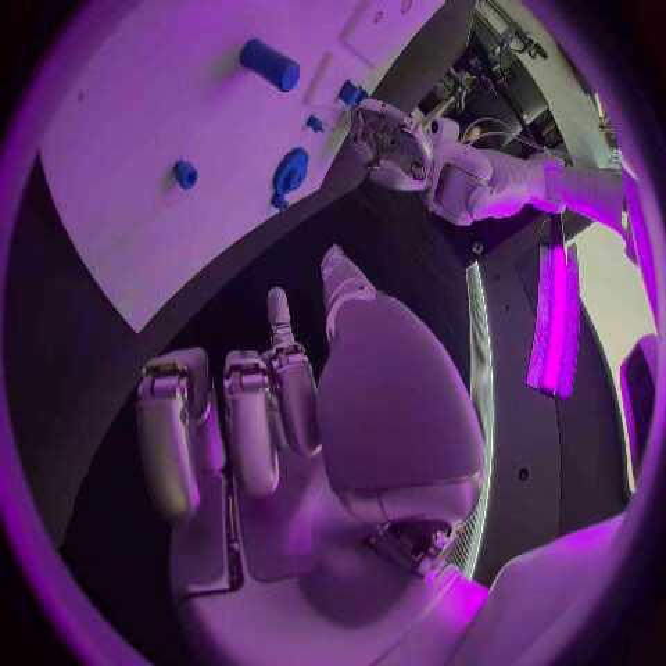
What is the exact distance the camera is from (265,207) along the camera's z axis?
0.797ft

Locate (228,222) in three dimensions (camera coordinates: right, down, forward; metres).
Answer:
(-0.120, -0.105, 0.190)

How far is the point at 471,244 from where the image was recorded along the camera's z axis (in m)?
2.082

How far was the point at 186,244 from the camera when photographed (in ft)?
0.481

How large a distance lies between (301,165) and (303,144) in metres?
0.024

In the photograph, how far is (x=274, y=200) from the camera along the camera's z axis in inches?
9.43

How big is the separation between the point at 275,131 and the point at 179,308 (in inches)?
8.65

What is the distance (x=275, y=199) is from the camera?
0.783ft

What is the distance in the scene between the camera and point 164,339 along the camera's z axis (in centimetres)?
21.4

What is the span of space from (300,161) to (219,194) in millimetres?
116

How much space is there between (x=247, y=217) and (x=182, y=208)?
0.391 feet

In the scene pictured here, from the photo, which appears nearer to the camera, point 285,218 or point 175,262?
point 175,262

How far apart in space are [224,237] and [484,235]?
123.13 inches

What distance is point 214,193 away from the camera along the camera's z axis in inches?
5.33

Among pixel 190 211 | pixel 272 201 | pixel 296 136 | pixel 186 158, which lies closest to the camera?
pixel 186 158

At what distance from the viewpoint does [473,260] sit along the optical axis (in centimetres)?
212.3

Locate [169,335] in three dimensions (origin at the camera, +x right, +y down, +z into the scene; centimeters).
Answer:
(-24.0, 0.3, 22.3)

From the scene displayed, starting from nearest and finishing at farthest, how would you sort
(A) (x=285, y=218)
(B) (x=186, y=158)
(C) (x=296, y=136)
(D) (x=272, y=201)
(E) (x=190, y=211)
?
(B) (x=186, y=158), (E) (x=190, y=211), (C) (x=296, y=136), (D) (x=272, y=201), (A) (x=285, y=218)

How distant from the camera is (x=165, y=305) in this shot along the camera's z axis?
18.1 centimetres

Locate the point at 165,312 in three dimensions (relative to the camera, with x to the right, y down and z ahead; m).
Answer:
(-0.211, -0.020, 0.188)

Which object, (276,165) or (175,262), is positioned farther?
(276,165)

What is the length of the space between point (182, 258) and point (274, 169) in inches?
5.35
